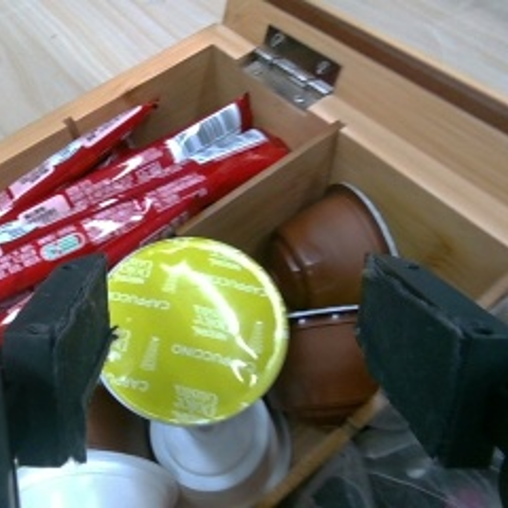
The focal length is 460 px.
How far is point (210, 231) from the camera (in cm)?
14.8
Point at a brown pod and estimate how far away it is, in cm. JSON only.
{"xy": [324, 386], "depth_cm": 13.8}
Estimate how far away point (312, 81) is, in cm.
16.9
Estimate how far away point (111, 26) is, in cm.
33.7
